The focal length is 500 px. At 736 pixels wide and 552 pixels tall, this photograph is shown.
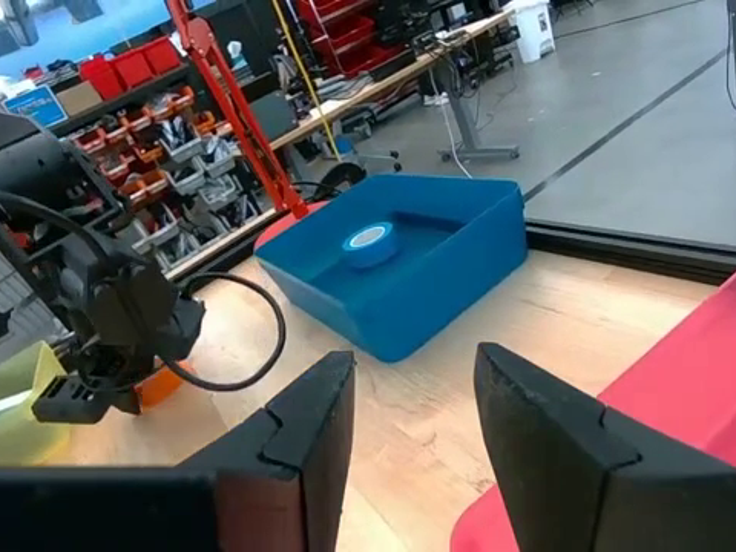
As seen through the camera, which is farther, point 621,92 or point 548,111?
point 548,111

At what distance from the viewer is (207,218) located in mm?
2663

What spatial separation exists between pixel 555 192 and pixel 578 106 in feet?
4.661

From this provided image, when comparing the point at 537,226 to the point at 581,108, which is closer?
the point at 537,226

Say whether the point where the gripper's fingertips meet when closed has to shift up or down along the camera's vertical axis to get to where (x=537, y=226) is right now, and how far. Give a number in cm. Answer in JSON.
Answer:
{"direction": "up", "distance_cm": 6.4}

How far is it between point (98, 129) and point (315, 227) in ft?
7.408

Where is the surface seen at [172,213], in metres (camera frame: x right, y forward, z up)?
(-1.030, 2.583, 0.326)

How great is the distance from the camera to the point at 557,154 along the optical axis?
3.198 m

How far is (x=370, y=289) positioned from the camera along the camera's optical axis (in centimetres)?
51.3

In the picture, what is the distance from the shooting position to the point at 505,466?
87 mm

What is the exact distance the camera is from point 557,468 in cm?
6.9

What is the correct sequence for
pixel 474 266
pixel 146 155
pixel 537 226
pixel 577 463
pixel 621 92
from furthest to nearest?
pixel 621 92, pixel 146 155, pixel 537 226, pixel 474 266, pixel 577 463

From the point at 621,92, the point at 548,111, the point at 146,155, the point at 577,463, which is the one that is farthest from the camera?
the point at 548,111

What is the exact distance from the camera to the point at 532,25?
16.440 ft

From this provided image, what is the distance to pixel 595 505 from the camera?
0.194ft

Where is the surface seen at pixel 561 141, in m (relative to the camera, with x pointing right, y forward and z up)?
(1.308, 3.335, 0.904)

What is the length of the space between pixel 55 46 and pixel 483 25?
349.0 centimetres

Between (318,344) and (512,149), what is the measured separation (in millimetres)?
3347

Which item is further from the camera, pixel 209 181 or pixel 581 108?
pixel 581 108

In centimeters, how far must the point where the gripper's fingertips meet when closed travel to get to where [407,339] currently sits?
27.9

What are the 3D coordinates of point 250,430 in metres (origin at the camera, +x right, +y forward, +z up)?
(-0.016, 0.066, -0.021)

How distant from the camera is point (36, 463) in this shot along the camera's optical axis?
0.488 metres

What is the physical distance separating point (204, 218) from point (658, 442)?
9.113ft

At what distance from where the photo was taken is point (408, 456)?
0.301m

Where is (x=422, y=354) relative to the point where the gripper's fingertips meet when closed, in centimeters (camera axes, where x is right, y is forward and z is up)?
(3.3, 27.4, -4.2)

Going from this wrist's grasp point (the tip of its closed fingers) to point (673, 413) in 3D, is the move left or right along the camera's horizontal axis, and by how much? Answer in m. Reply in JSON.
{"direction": "right", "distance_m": 0.133}
